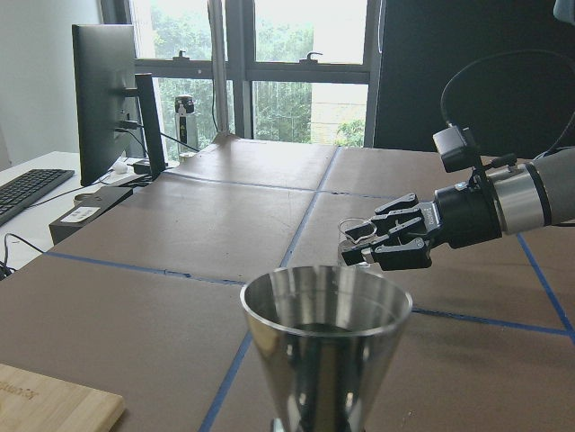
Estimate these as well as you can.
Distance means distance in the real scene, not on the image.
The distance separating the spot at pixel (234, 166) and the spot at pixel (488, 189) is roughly 0.780m.
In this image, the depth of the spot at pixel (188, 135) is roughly 1.347m.
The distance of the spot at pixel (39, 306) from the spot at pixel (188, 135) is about 0.867m.
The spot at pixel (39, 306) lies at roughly 0.573m from the camera.
